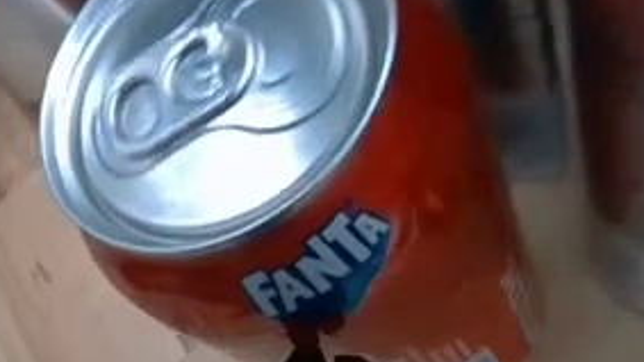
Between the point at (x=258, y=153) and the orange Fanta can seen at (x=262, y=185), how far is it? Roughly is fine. 5 mm
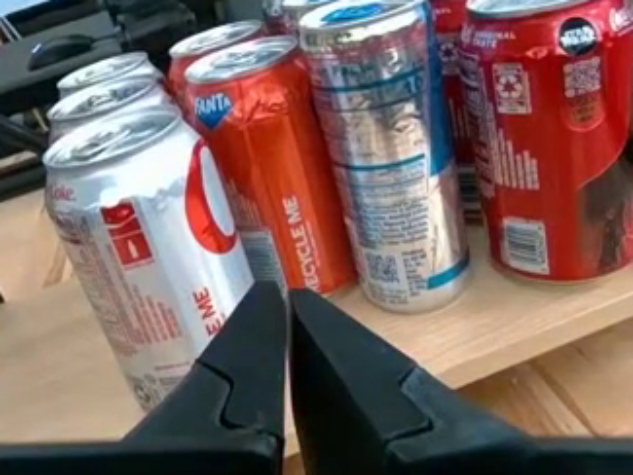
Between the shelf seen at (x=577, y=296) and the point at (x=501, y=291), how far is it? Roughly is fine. 31 mm
